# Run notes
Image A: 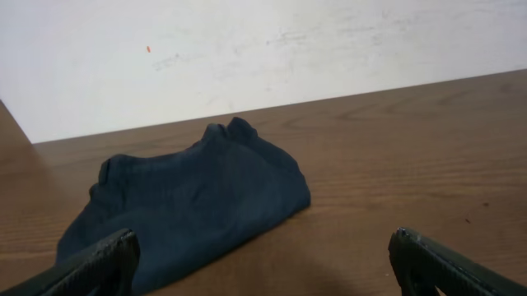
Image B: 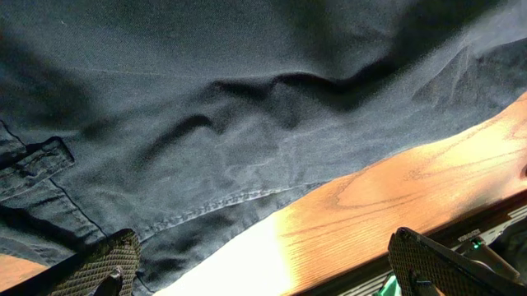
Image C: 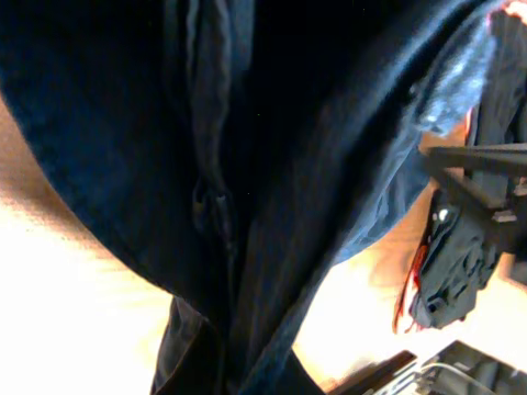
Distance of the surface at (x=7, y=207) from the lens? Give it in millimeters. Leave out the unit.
179
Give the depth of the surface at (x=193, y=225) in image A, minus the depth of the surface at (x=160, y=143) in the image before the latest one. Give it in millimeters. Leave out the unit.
154
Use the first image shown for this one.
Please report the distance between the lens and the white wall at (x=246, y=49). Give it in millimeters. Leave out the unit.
557
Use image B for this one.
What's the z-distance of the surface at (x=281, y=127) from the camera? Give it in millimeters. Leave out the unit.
145
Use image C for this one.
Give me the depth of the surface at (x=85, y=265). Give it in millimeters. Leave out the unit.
216
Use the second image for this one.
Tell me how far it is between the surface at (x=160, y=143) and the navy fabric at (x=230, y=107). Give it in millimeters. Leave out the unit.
37
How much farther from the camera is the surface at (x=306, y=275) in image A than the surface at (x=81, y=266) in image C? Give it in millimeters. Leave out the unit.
44
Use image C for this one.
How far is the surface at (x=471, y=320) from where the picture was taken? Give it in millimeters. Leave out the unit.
856
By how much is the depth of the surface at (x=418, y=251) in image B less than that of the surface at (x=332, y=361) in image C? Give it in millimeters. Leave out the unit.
400
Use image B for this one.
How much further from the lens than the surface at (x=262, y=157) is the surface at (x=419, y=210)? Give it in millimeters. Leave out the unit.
163
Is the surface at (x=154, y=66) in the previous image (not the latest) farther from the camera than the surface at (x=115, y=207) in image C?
no
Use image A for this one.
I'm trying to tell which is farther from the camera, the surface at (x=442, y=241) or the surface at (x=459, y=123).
surface at (x=459, y=123)
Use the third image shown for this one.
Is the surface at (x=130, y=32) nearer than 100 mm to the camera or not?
no
